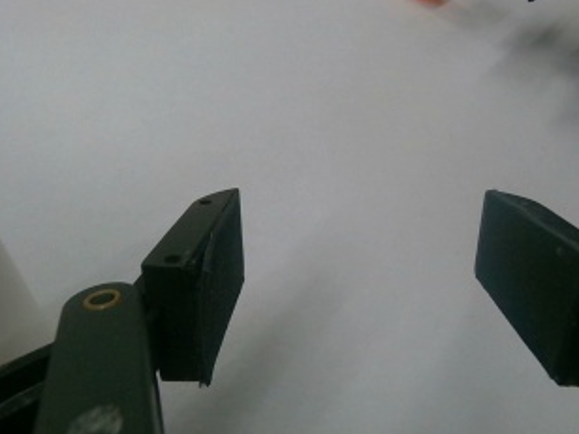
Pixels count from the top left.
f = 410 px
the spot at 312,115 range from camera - 8.6 inches
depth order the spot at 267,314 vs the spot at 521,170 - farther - The spot at 521,170
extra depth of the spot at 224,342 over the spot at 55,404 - 3.6 inches
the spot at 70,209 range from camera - 6.5 inches
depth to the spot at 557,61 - 11.9 inches
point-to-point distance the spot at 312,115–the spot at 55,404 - 7.4 inches
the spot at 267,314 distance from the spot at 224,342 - 0.7 inches
